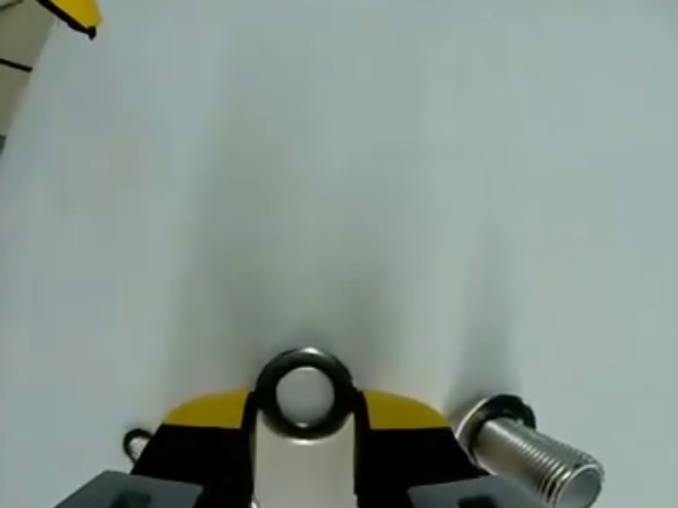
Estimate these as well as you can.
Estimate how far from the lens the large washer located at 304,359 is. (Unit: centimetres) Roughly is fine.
approx. 13 cm
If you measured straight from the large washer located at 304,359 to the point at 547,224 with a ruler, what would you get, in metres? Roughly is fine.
approx. 0.12 m
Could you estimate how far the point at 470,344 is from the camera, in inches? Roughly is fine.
approx. 5 in
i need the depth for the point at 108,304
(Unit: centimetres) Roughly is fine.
approx. 13 cm
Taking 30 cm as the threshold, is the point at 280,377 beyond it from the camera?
no
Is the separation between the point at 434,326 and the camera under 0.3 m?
yes
